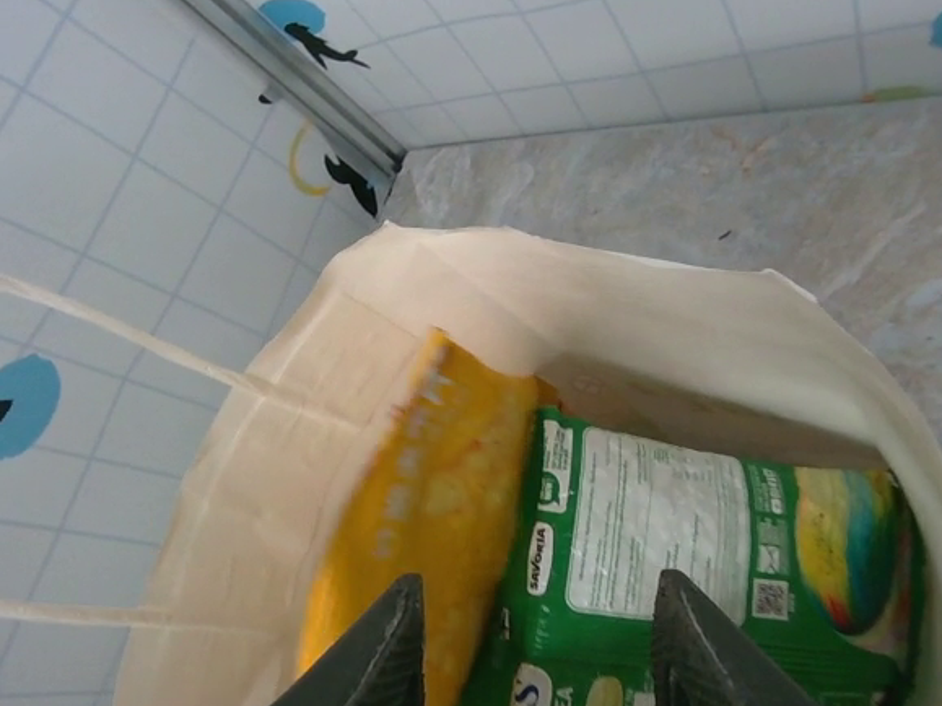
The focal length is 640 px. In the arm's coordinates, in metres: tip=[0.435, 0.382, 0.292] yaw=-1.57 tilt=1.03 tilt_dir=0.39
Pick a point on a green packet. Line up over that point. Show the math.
Green packet: pixel (685, 537)
Where the gripper would land: (779, 649)
Error right in the picture ≈ -0.017 m
Error up in the picture ≈ 0.033 m
Picture right, in the arm's axes = (cos(yaw), sin(yaw)) = (cos(-1.57), sin(-1.57)) = (0.001, -1.000)
Picture up, in the arm's axes = (-sin(yaw), cos(yaw)) = (1.000, 0.001)
Move = error right · picture right + error up · picture up = -0.017 · (0.001, -1.000) + 0.033 · (1.000, 0.001) = (0.033, 0.017) m
New position = tip + move = (0.435, 0.382) + (0.033, 0.017) = (0.468, 0.399) m
Distance to move = √(0.033² + 0.017²) = 0.037 m
Lined up already (within 0.02 m)? 0.037 ≥ 0.02, so no
